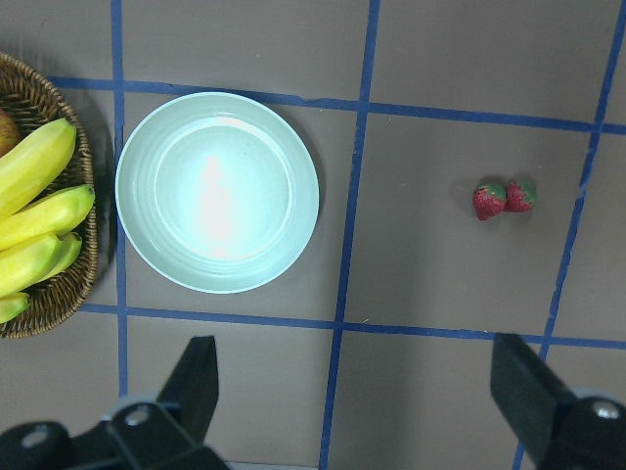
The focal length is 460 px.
Between the plate at (218,190) and the small red strawberry at (490,196), which one is actually smaller?
The small red strawberry
which direction does the small red strawberry at (490,196) need to be dragged to reach the plate at (218,190), right or left?
Left
